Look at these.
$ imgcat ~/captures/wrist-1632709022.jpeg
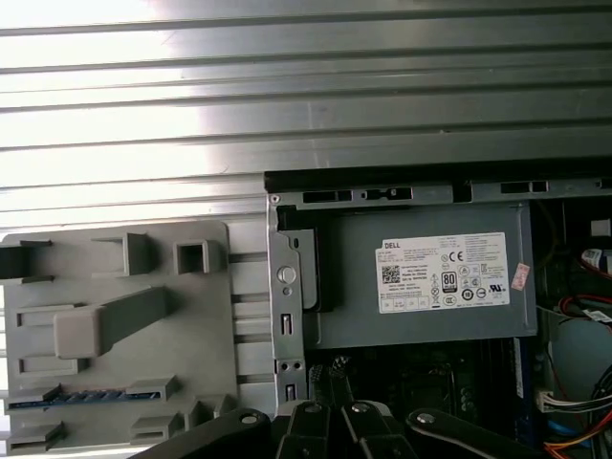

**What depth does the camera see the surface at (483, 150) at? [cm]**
Roughly 37.9 cm.

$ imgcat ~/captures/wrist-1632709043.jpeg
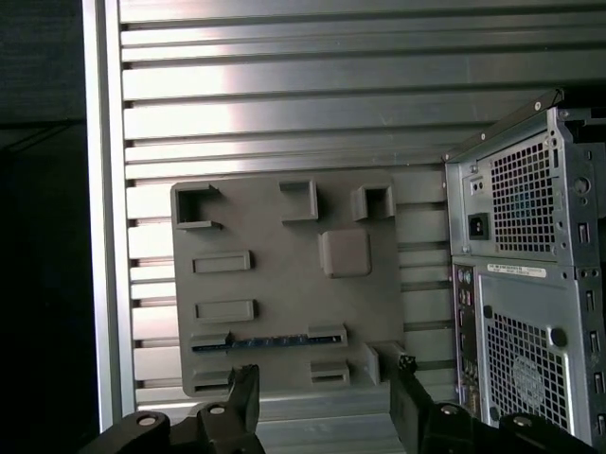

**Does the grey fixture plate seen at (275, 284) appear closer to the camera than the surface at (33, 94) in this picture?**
Yep.

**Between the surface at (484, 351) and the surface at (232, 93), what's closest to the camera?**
The surface at (484, 351).

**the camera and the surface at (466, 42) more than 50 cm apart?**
Nope.

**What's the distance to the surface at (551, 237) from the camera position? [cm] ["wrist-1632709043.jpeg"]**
Roughly 23.8 cm.

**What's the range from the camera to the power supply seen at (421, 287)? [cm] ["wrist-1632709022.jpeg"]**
Roughly 21.9 cm.

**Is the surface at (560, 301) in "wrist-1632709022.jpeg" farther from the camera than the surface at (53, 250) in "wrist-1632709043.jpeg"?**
Nope.

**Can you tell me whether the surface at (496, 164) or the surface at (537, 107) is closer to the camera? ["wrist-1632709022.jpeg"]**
The surface at (496, 164).

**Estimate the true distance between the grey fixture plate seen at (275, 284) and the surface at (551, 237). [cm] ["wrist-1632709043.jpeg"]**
Roughly 22.9 cm.

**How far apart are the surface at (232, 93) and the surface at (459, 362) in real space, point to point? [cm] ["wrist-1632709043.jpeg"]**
Roughly 34.6 cm.

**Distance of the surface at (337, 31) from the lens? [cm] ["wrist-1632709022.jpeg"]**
Roughly 38.2 cm.

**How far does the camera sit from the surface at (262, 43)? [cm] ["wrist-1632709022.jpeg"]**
Roughly 38.0 cm.

